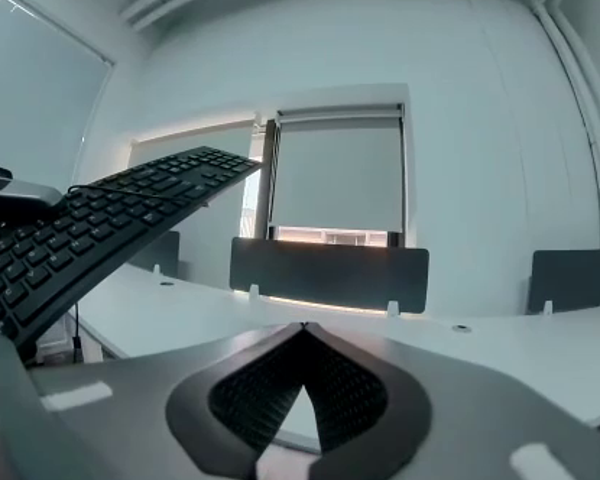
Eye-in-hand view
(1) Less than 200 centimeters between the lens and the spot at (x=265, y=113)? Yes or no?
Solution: Yes.
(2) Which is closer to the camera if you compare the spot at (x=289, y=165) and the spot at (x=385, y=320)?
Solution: The closer one is the spot at (x=385, y=320).
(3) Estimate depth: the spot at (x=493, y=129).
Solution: 73.4 centimeters, roughly.
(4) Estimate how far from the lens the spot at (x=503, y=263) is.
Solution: 68.3 centimeters, roughly.
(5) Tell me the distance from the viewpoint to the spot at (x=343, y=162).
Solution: 98.0 centimeters or so.
